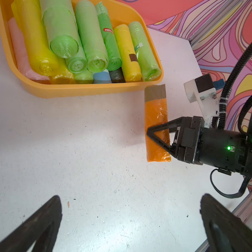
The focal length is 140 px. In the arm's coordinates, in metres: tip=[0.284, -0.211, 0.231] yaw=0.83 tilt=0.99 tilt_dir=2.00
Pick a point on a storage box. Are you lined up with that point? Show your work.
Storage box: pixel (80, 90)
Spot straight below the gripper: (71, 194)
Gap right in the image ≈ -0.021 m, ignoring height (the point only appears right of the landing spot because of the viewpoint)
Gap up in the image ≈ 0.174 m
Image right, in the arm's axes = (cos(yaw), sin(yaw)) = (cos(0.83), sin(0.83)) = (0.675, 0.738)
Image up, in the arm's axes = (-sin(yaw), cos(yaw)) = (-0.738, 0.675)
Move = gap right * image right + gap up * image up = -0.021 * (0.675, 0.738) + 0.174 * (-0.738, 0.675) = (-0.143, 0.102) m
New position = tip + move = (0.284, -0.211) + (-0.143, 0.102) = (0.141, -0.109) m
Length of the move = sqrt((-0.143)^2 + 0.102^2) = 0.176 m
Lined up (within 0.02 m)? 0.176 >= 0.02, so no
